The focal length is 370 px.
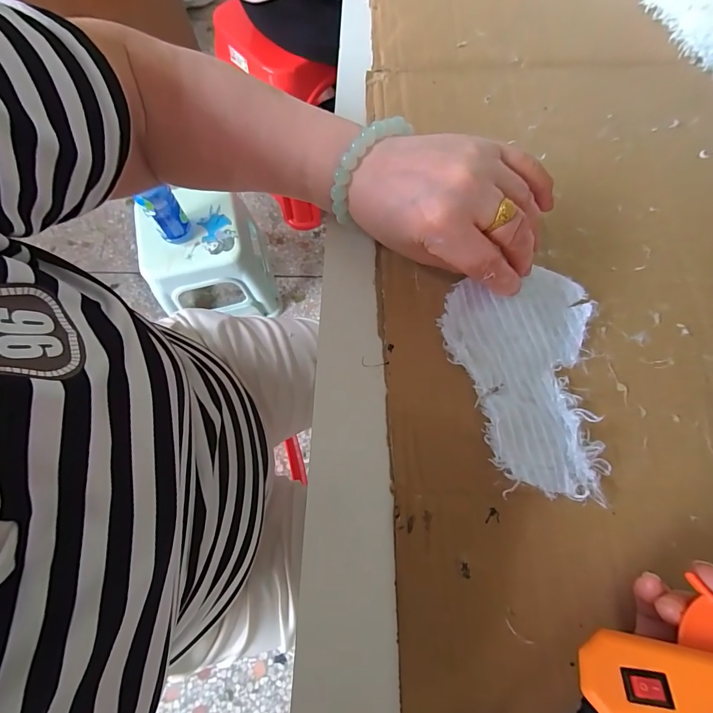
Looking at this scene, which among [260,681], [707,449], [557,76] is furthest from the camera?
[260,681]

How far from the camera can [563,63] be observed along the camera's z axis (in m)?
0.331

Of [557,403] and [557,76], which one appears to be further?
[557,76]

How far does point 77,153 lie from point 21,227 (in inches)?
1.95

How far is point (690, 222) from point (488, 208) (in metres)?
0.191

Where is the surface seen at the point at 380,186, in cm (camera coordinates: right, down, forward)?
(1.4, -10.0, 22.0)

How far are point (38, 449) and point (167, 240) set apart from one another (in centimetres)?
81.9

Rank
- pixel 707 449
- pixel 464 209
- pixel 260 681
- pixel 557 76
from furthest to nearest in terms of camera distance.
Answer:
pixel 260 681 → pixel 557 76 → pixel 707 449 → pixel 464 209

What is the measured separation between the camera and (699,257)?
0.263 m

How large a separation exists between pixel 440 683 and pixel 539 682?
0.050 meters

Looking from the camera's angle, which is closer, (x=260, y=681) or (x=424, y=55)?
(x=424, y=55)

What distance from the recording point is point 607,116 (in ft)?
0.998

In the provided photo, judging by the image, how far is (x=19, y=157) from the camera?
0.180m

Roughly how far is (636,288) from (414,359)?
0.533 feet

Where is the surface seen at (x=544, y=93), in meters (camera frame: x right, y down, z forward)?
(0.160, -0.223, 0.318)

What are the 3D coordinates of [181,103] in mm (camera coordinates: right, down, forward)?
(-110, -159, 235)

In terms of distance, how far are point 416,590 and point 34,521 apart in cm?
18.5

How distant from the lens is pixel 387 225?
0.735ft

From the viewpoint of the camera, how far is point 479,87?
0.316 metres

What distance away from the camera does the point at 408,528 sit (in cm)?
21.3

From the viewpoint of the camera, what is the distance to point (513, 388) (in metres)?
0.231

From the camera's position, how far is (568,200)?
0.281 m

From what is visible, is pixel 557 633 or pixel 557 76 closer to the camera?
pixel 557 633
